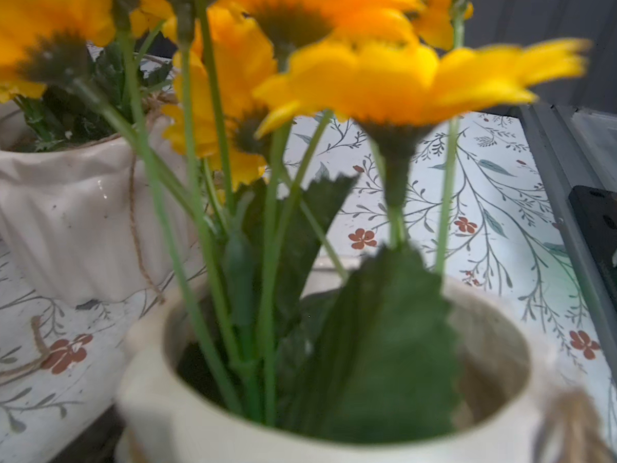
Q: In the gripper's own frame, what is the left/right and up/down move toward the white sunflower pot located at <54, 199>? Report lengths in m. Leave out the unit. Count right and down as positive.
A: [-0.114, -0.022]
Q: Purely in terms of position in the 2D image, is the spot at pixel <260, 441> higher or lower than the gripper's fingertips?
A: lower
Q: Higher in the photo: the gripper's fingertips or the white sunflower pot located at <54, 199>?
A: the white sunflower pot located at <54, 199>
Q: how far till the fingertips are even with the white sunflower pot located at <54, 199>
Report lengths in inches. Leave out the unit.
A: 2.4
